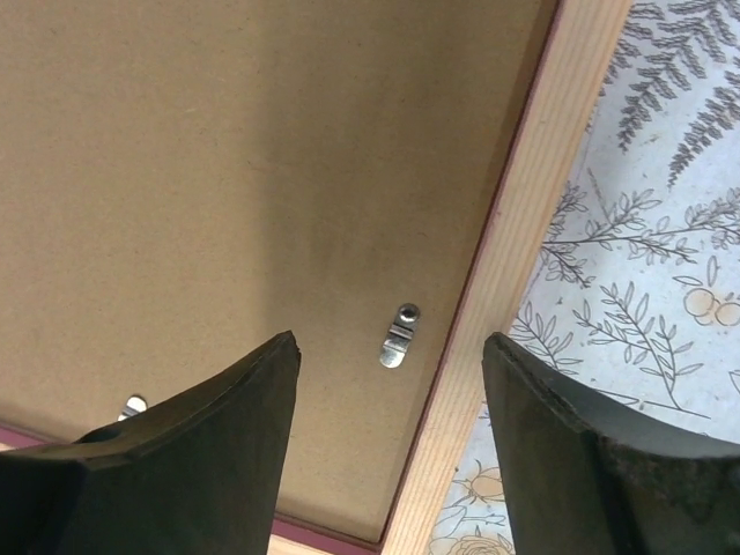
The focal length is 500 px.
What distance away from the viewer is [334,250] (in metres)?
0.16

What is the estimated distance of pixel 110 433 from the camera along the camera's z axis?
7.9 centimetres

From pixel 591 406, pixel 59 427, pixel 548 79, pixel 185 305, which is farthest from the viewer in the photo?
pixel 59 427

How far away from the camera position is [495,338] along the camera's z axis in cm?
13.5

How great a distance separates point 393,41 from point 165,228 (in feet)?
0.32

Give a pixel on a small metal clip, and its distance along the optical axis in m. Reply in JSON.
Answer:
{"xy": [399, 335], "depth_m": 0.167}

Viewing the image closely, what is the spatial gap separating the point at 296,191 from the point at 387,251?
0.04 m

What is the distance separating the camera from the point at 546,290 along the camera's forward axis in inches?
6.39

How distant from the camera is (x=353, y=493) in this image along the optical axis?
0.19m

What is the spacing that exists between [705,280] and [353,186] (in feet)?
0.38

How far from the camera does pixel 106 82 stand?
0.16m

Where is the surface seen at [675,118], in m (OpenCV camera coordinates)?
(0.088, -0.046, 0.140)

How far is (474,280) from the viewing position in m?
0.15

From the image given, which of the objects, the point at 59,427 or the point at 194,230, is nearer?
the point at 194,230

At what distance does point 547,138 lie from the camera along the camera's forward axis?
0.435 ft

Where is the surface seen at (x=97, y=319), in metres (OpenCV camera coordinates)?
(-0.100, 0.016, 0.188)

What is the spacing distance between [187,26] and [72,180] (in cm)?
6.7

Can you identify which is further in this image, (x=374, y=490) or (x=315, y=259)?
(x=374, y=490)
